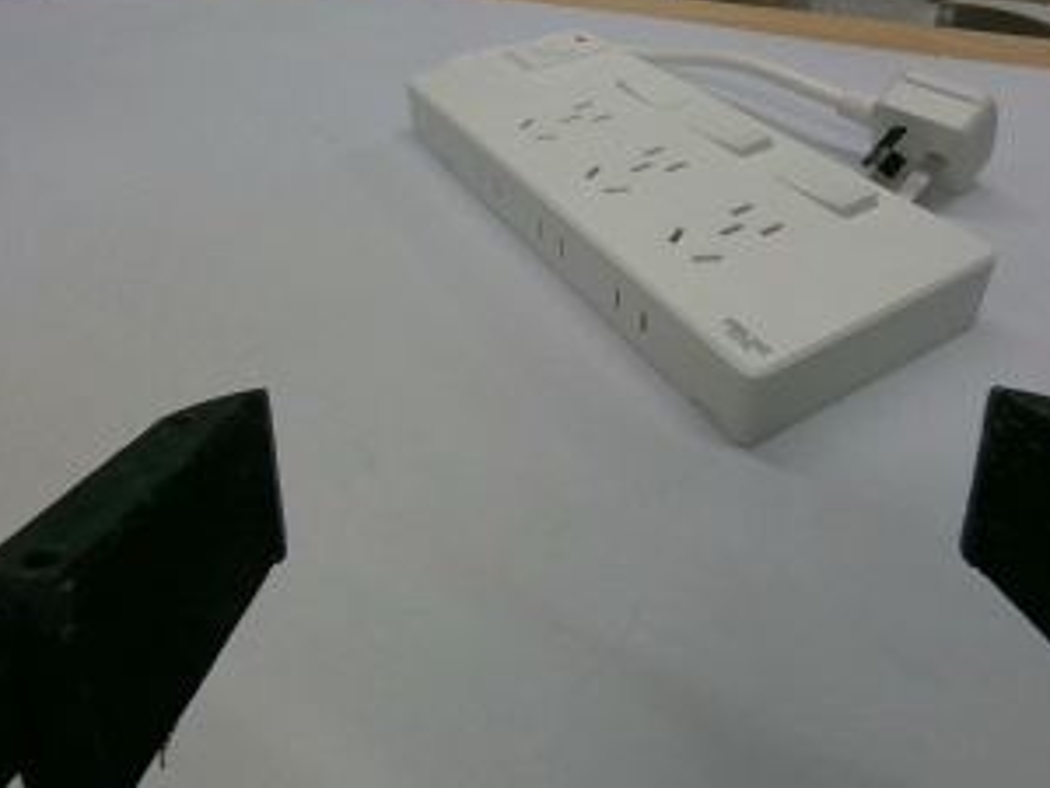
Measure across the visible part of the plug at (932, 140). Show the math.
Actual size ≈ 4.8 cm
Endpoints: (851, 117), (989, 156)
Size in pixels = √((989 - 851)² + (156 - 117)²) = 143 px
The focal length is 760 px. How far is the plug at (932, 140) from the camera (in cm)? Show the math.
Depth = focal length × actual size / size in pixels = 760 × 4.8 / 143 = 25.5 cm
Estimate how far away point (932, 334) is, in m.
0.203
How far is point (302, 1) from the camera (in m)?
0.473
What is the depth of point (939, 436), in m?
0.186
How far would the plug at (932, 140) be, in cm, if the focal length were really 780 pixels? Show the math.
Depth = focal length × actual size / size in pixels = 780 × 4.8 / 143 = 26.2 cm
